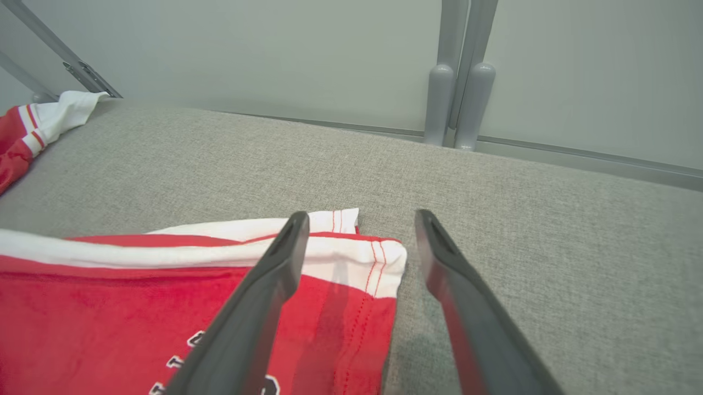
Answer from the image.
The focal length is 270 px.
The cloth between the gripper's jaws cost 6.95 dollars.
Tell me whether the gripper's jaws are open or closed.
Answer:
The gripper's jaws are open, with a clear gap between them.
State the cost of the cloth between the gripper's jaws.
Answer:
The cloth between the gripper's jaws cost 6.95 dollars.
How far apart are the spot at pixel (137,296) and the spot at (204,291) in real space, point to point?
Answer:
0.040 m.
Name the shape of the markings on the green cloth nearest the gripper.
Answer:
The cloth nearest the gripper is red and white rather than green, and its partly visible markings are small white shapes with dark outlines.
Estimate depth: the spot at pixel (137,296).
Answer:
0.152 m.
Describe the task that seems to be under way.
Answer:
The gripper seems to be handling a piece of fabric on the surface, perhaps to grasp or fold it.
